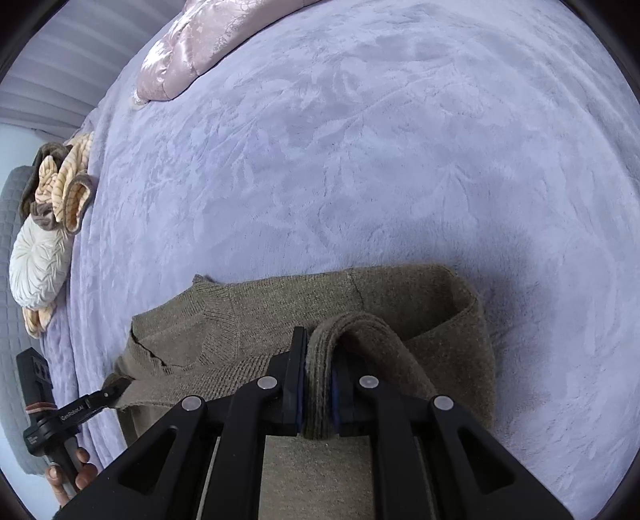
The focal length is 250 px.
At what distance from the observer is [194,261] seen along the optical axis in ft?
0.594

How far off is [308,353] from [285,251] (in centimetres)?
7.3

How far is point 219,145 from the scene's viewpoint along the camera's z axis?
0.182m

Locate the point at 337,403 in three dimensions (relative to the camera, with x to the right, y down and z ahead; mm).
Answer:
(6, 40, 68)

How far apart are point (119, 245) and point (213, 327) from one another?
0.232 meters

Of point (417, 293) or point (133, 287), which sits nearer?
point (417, 293)

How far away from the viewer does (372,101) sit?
0.424 ft

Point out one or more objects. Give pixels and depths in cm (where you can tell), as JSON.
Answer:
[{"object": "white round cushion", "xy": [38, 268]}, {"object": "pink satin quilt", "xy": [208, 43]}, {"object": "sweater", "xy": [279, 312], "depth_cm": 12.9}]

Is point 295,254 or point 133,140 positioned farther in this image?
point 133,140

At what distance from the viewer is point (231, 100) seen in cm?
18.4

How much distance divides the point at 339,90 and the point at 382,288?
13.9cm

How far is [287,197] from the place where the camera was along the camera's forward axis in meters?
0.150

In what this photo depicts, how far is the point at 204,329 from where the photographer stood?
6.22 inches

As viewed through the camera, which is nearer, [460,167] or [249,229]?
[460,167]

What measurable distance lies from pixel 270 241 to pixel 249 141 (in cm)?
8.6

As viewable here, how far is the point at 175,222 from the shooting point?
197 mm

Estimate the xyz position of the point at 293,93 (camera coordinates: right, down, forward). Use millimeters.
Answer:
(-18, -140, 154)

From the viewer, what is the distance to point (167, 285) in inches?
7.71
